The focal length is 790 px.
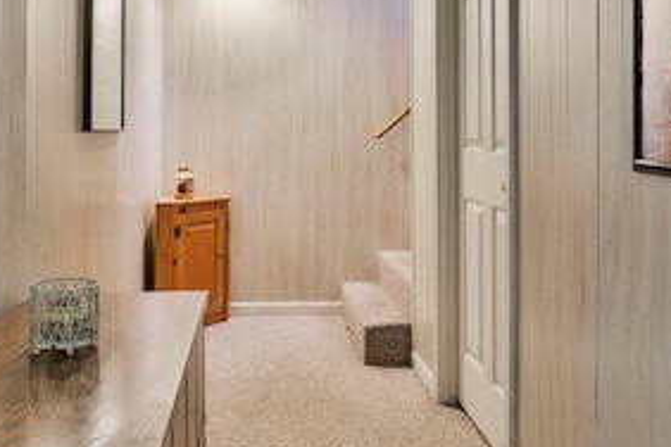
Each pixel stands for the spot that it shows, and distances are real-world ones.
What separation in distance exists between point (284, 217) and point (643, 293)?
3681mm

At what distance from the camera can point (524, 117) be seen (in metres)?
2.23

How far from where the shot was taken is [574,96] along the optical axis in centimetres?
185

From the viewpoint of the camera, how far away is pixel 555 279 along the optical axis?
2.02 metres

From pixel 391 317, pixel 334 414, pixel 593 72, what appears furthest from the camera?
pixel 391 317

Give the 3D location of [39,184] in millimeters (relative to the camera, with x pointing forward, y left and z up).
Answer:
(2315, 859, 118)

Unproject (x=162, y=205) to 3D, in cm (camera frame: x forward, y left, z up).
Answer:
(450, 97, 11)

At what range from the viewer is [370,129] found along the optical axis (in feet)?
16.7

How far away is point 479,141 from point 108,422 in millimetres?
2121

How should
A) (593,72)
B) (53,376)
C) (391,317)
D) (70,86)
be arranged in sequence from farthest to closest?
(391,317) → (70,86) → (593,72) → (53,376)

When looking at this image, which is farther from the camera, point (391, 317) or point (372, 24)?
point (372, 24)

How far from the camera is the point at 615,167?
164 cm

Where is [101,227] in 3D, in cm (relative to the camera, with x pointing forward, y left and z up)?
(323, 95, -1)

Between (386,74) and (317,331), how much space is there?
169 centimetres

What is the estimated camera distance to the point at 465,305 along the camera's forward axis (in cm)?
327

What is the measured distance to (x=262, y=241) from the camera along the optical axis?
509 centimetres

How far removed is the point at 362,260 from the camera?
513 centimetres

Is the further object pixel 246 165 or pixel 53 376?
pixel 246 165

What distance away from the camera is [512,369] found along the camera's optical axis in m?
2.39

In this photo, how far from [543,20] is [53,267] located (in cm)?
163

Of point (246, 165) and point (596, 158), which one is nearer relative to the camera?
point (596, 158)

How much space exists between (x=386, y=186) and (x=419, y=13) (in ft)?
5.55

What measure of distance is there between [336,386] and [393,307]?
0.70 metres
